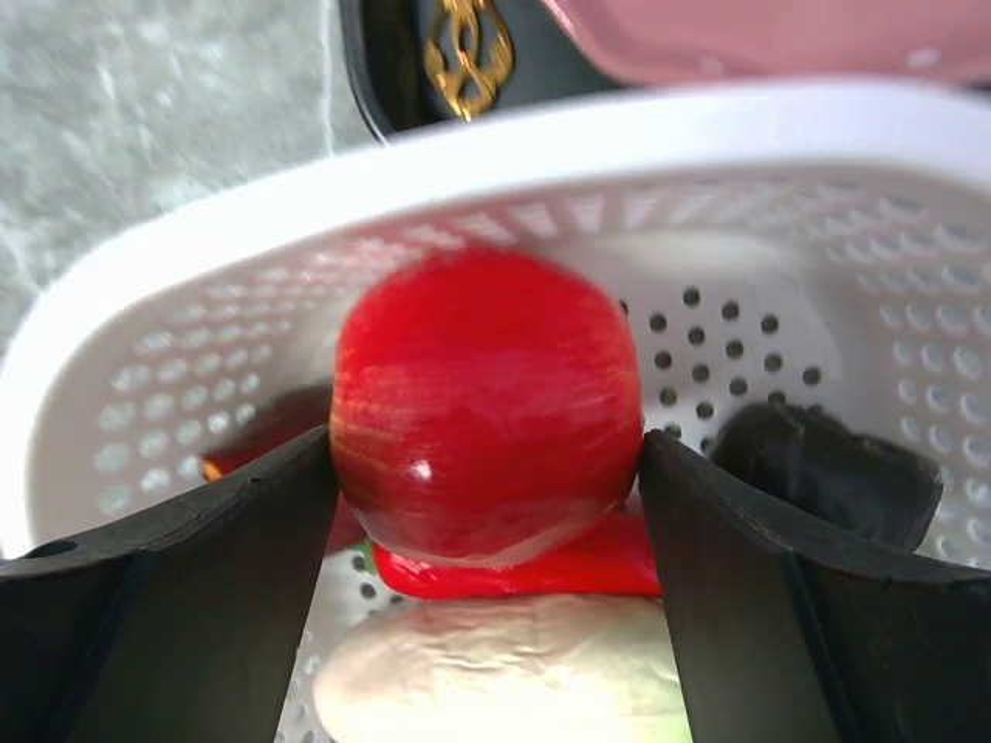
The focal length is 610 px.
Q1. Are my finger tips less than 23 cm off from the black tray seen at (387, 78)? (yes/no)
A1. yes

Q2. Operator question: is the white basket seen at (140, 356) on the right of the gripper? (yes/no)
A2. no

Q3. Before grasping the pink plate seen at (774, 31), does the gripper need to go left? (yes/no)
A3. no

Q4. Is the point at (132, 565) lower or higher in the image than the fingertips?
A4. lower

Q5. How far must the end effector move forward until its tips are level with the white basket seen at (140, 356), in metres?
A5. approximately 0.012 m

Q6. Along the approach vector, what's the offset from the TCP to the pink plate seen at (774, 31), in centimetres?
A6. approximately 7.9 cm

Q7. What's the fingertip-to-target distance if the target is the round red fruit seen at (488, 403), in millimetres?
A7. approximately 36 mm

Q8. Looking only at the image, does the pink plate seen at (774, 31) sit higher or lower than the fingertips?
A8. higher

